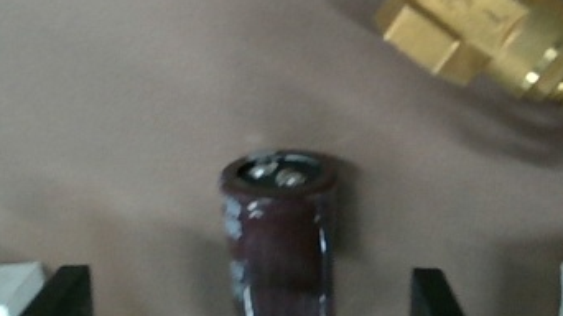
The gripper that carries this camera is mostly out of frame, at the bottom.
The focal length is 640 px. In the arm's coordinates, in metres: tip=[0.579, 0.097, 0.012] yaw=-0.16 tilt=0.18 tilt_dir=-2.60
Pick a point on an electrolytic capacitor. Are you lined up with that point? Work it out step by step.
Electrolytic capacitor: pixel (285, 285)
Spot straight below the gripper: (249, 310)
Gap right in the picture ≈ 0.010 m
Gap up in the picture ≈ 0.013 m
Picture right, in the arm's axes = (cos(yaw), sin(yaw)) = (cos(-0.16), sin(-0.16)) = (0.987, -0.159)
Picture up, in the arm's axes = (-sin(yaw), cos(yaw)) = (0.159, 0.987)
Move = gap right × picture right + gap up × picture up = 0.010 × (0.987, -0.159) + 0.013 × (0.159, 0.987) = (0.012, 0.011) m
Target = tip + move = (0.579, 0.097) + (0.012, 0.011) = (0.591, 0.108) m
Distance to move = √(0.012² + 0.011²) = 0.016 m
Lined up (within 0.02 m)? 0.016 < 0.02, so yes
